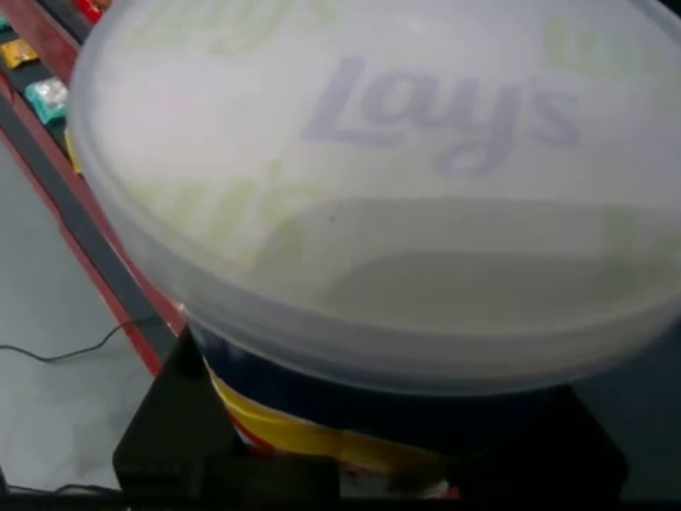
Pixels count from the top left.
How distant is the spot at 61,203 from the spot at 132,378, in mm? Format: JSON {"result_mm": 583}
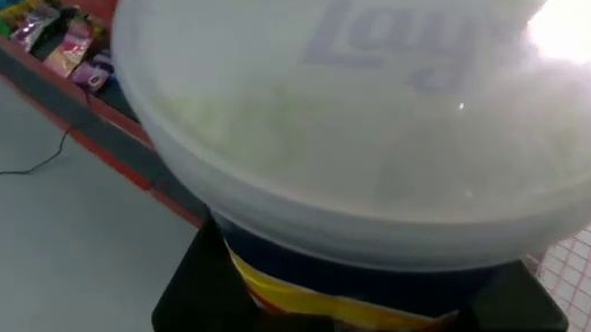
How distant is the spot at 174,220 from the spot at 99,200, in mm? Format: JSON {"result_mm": 309}
